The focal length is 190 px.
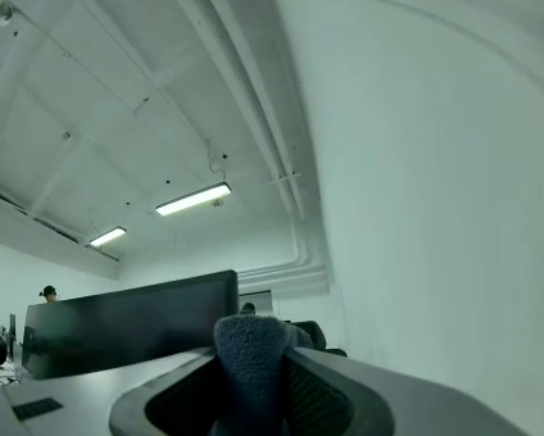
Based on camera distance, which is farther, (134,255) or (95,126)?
(134,255)

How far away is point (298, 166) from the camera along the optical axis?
2.777m

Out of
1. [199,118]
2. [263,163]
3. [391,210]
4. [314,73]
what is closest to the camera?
[391,210]

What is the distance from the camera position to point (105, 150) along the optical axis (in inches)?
85.26

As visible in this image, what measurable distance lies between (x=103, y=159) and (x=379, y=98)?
3.349 m

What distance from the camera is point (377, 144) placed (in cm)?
44.1

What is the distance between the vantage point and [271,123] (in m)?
1.775

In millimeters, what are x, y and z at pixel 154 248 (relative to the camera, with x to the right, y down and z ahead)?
(-2936, 686, 4298)

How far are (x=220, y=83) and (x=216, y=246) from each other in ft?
9.280

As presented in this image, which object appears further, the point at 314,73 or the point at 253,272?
the point at 253,272

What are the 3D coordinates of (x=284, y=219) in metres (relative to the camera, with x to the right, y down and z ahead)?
(0.226, 0.034, 3.578)

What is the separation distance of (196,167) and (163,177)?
1.981 feet

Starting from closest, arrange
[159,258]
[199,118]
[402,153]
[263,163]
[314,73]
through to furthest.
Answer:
1. [402,153]
2. [314,73]
3. [199,118]
4. [263,163]
5. [159,258]

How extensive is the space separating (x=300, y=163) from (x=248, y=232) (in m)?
1.652

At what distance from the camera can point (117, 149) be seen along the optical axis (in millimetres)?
2222

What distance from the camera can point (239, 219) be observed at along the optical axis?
149.97 inches

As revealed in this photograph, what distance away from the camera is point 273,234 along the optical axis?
138.48 inches

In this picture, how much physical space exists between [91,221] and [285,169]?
13.993 feet

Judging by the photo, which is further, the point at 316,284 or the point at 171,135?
the point at 316,284

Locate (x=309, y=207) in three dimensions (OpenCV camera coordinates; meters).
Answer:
(0.644, -0.190, 3.307)

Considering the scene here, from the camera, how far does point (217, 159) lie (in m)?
2.788

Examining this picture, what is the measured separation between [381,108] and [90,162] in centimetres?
352.5

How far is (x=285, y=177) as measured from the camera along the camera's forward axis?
2.413m
